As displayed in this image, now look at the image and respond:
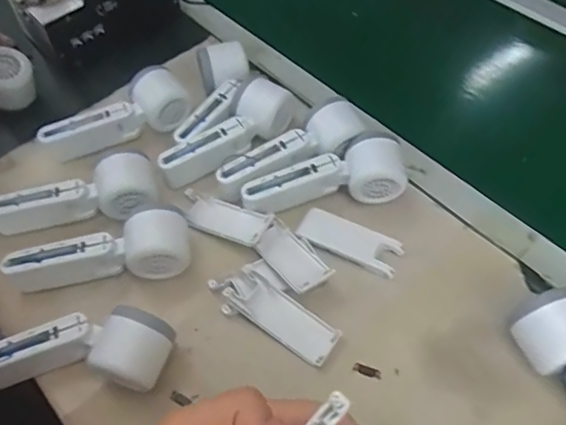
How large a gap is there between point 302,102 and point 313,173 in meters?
0.123

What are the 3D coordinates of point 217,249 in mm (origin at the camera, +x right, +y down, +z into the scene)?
(-64, 37, 500)

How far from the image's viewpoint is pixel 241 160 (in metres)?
0.526

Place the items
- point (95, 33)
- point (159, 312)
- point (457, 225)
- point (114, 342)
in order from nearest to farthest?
point (114, 342) < point (159, 312) < point (457, 225) < point (95, 33)

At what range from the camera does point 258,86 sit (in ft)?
1.847

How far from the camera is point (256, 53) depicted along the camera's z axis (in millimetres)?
694

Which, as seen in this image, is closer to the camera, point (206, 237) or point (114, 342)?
point (114, 342)

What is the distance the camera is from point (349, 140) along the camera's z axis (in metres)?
0.530

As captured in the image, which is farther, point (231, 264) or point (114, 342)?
point (231, 264)

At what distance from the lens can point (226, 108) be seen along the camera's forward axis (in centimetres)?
56.8

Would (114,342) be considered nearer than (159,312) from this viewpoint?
Yes

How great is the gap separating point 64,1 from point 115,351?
441 millimetres

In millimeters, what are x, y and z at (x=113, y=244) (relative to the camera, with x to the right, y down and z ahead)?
(-155, 29, 459)

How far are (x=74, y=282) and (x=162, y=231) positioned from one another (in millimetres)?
110

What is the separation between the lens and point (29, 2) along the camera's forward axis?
60.3 cm

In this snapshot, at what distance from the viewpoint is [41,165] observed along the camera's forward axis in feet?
1.801

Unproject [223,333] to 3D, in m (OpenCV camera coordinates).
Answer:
(-0.054, 0.110, 0.457)

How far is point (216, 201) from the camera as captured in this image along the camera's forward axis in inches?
20.89

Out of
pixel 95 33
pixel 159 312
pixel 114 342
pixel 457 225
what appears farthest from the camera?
pixel 95 33

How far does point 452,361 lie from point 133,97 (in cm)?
42.6

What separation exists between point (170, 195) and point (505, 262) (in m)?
0.345

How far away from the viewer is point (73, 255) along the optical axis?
0.454 m

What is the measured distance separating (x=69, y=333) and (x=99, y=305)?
0.209ft
